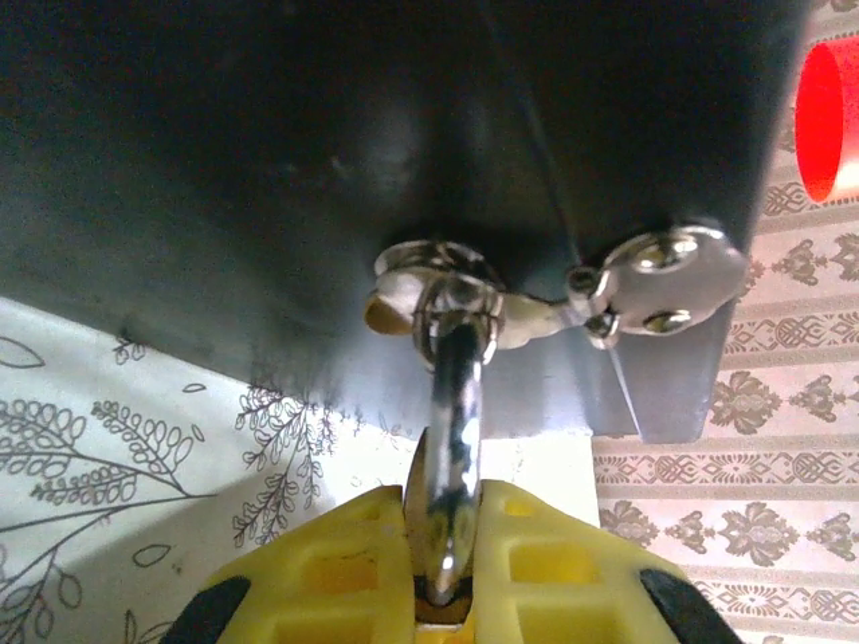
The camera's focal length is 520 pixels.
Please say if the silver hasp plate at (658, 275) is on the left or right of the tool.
right
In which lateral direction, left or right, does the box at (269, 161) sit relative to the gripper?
left
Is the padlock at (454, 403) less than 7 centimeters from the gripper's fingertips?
yes
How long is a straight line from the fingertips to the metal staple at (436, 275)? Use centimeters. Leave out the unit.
5.4
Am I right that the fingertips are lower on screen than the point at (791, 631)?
no
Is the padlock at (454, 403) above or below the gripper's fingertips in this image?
above
